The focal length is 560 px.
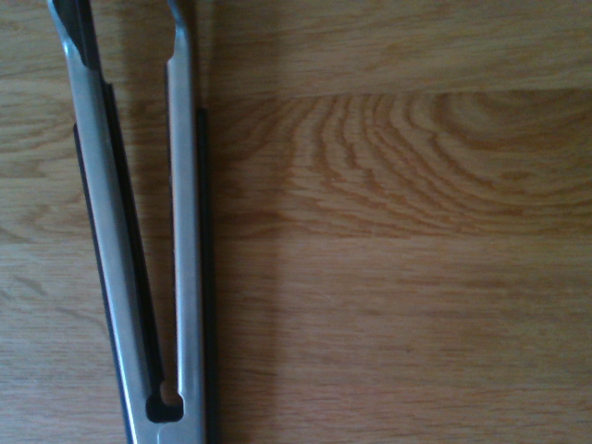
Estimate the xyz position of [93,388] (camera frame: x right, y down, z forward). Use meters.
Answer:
(-0.071, 0.060, 0.199)

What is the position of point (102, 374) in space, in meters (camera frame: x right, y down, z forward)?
(-0.068, 0.055, 0.199)

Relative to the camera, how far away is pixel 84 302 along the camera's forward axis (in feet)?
0.66

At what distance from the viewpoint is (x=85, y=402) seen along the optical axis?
0.652ft

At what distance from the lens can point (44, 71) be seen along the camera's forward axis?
20.2 cm

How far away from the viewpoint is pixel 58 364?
0.20 metres

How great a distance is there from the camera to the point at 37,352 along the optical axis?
20.0 centimetres

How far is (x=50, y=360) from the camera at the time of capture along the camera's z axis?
7.87 inches

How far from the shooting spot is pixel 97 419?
0.20 meters

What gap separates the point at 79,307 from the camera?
0.655 feet

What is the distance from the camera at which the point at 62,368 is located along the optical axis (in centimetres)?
20.0
